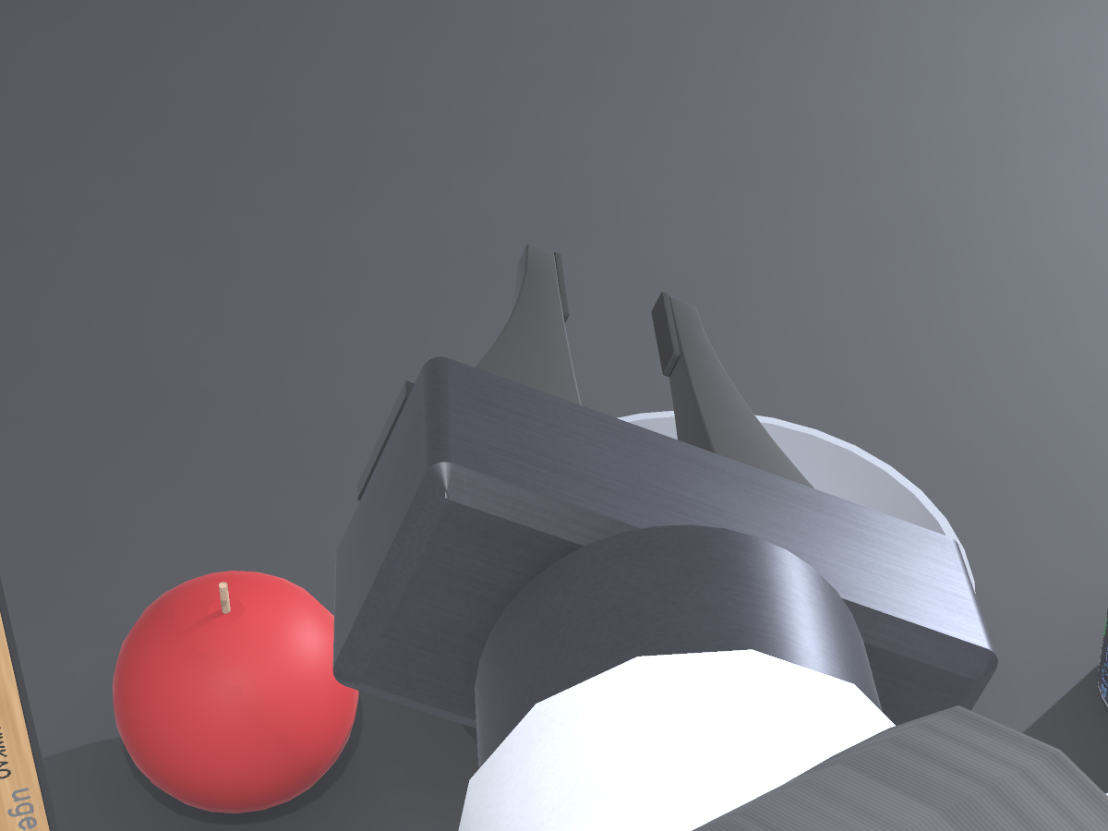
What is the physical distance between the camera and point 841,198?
41.80 inches

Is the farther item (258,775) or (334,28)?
(334,28)

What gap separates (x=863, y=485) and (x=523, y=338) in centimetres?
39.4

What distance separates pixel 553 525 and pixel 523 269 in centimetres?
12.7

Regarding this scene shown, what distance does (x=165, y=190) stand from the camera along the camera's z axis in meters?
1.07

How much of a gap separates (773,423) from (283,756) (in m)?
0.20

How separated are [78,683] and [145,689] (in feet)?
0.27

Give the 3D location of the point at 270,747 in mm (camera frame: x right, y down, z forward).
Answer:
(-80, 94, 792)

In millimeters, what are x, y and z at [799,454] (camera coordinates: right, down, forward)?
(79, 13, 895)

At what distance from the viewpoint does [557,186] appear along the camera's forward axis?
106.9 cm

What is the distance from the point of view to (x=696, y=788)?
0.35m

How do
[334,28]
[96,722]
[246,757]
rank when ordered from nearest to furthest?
[246,757], [96,722], [334,28]

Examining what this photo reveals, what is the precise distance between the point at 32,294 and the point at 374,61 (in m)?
0.19

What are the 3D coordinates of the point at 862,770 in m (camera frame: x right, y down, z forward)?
(0.038, 0.043, 0.341)

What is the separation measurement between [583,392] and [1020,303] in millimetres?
166

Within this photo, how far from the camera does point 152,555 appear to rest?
915 millimetres

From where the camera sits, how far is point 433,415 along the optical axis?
0.43m

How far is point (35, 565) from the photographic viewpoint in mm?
912

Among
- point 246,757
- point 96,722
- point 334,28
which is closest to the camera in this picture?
point 246,757

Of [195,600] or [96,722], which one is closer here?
[195,600]

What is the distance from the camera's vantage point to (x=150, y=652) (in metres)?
0.80

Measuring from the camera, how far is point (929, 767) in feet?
1.11

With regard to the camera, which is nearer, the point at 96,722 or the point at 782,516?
the point at 782,516
